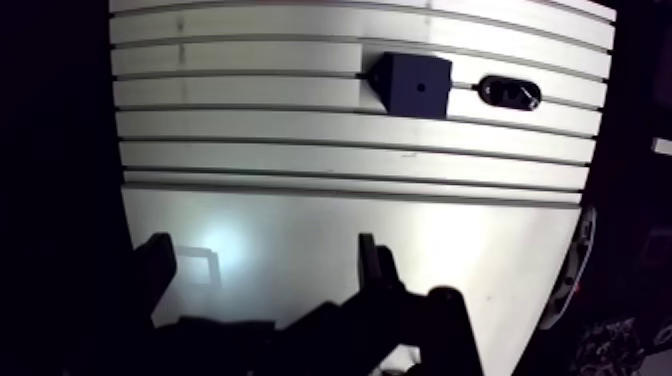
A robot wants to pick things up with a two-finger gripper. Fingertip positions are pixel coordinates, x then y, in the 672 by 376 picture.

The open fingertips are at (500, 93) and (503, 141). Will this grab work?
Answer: No

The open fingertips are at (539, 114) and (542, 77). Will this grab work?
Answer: No

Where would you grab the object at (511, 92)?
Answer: [[510, 113], [513, 75]]

